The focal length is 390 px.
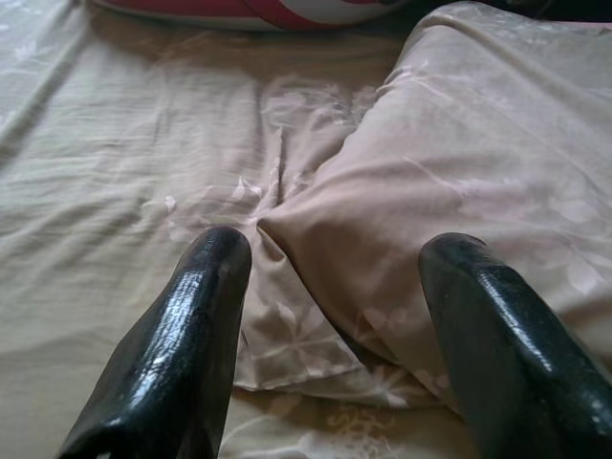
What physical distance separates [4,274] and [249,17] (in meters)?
0.50

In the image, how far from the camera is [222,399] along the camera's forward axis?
74 millimetres

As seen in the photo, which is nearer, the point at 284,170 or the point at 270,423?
the point at 270,423

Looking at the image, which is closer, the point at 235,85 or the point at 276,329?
the point at 276,329

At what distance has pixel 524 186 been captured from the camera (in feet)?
0.99

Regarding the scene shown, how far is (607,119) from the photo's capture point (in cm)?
37.2

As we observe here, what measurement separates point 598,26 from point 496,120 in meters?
0.33

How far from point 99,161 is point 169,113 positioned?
0.12 m

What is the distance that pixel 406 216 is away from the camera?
27.4cm

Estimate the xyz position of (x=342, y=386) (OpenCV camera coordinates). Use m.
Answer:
(0.026, 0.111, 0.271)

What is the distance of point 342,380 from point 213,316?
0.748 feet

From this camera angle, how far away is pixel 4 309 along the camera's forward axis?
0.30 meters

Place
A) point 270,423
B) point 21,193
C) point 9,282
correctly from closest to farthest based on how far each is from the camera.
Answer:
point 270,423 < point 9,282 < point 21,193

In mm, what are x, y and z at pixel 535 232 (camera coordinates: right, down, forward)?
(163, 2, 270)

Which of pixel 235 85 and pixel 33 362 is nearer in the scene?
pixel 33 362

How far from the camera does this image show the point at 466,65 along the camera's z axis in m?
0.45

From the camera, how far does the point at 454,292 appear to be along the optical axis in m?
0.08

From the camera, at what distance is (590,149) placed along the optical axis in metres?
0.34

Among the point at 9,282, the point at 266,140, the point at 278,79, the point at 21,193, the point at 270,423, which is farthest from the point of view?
the point at 278,79

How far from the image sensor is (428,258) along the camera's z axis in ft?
0.33

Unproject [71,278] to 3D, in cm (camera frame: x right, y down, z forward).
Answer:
(-20.1, 4.2, 32.8)

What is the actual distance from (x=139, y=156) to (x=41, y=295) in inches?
7.24

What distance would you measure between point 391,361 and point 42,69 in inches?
22.71
